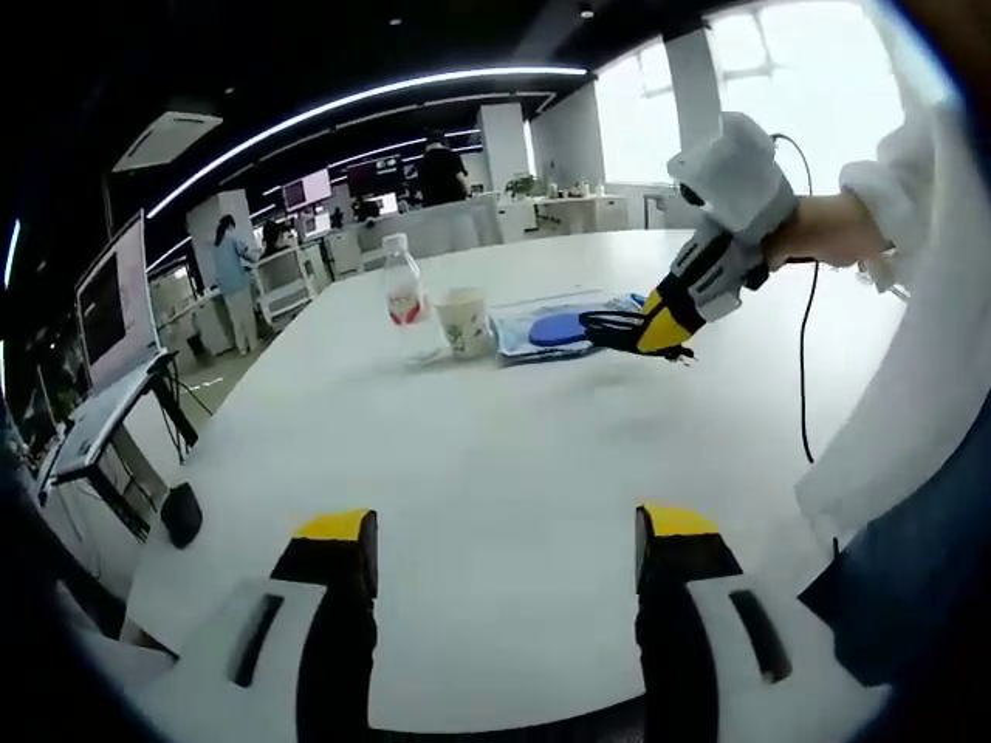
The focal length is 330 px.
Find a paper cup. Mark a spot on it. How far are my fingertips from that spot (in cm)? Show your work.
Where the fingertips would meet: at (500, 494), depth ≈ 12.4 cm
Paper cup: at (462, 313), depth ≈ 39.4 cm
Ahead = object depth - fingertip depth = 39.4 - 12.4 = 27.0 cm
Right of the fingertips ≈ -5.2 cm
Down from the fingertips ≈ -11.8 cm
Total distance = √(ahead² + right² + down²) = √(27.0² + (-5.2)² + (-11.8)²) = 29.9 cm
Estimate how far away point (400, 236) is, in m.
0.363
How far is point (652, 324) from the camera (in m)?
0.241
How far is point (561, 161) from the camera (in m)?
4.949
